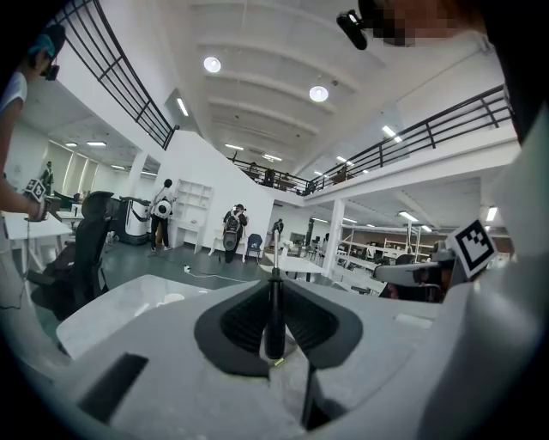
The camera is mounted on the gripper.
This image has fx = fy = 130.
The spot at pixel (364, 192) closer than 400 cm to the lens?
Yes

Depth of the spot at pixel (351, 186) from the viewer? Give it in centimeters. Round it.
314 cm

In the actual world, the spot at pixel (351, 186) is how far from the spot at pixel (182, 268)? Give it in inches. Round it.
173 in

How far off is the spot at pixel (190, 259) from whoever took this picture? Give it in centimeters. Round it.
258 cm

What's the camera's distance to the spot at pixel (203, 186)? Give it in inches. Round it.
137 in

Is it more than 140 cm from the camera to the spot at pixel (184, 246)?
Yes

